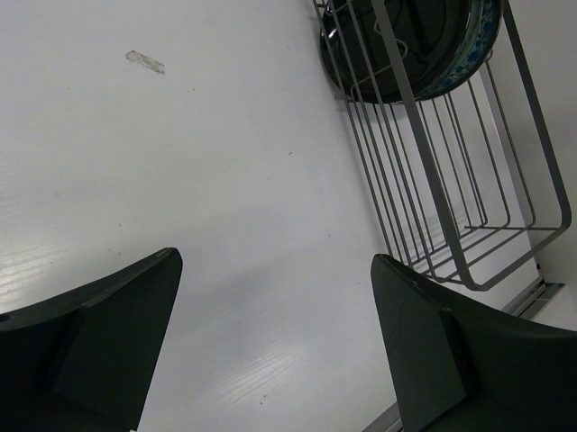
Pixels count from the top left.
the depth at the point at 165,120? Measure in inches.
11.4 in
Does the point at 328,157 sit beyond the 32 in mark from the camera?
no
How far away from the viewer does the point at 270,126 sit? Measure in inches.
13.6 in
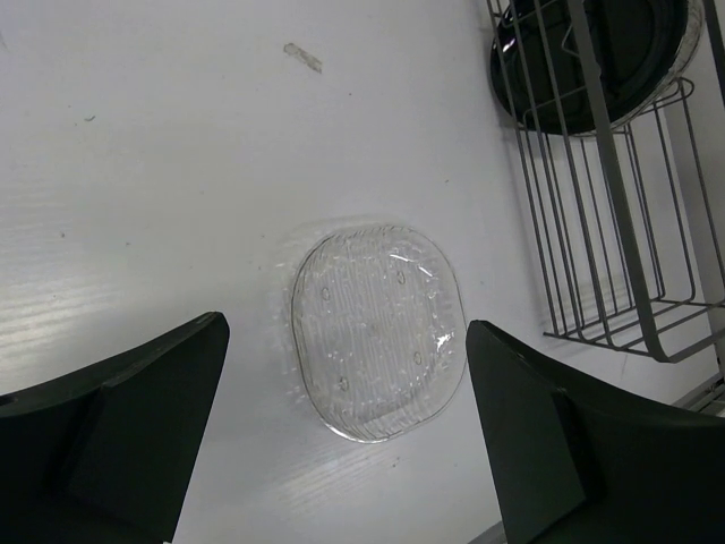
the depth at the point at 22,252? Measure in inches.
8.5 in
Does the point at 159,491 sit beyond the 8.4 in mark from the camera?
no
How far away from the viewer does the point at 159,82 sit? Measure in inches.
10.3 in
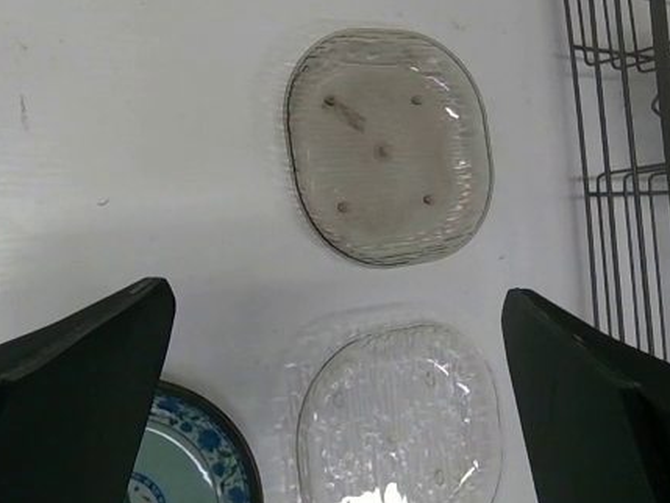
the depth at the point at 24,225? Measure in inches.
11.7 in
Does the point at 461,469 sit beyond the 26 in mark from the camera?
no
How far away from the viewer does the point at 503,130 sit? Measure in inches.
17.0 in
